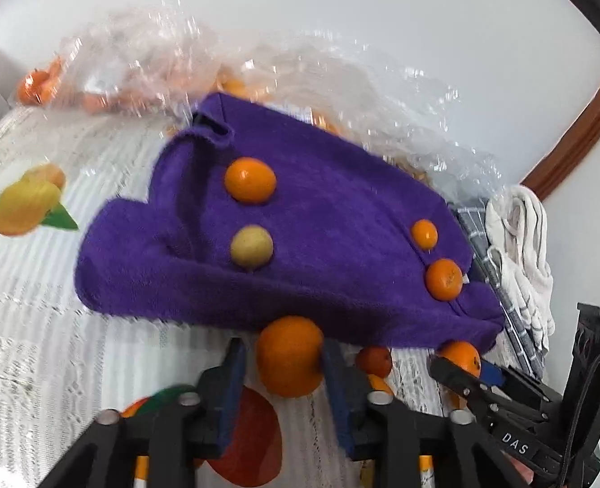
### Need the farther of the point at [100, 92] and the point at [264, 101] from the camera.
the point at [264, 101]

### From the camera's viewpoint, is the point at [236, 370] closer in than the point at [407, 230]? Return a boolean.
true

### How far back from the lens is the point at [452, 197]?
41.5 centimetres

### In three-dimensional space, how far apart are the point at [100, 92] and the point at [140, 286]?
20.0 centimetres

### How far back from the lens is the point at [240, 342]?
10.5 centimetres

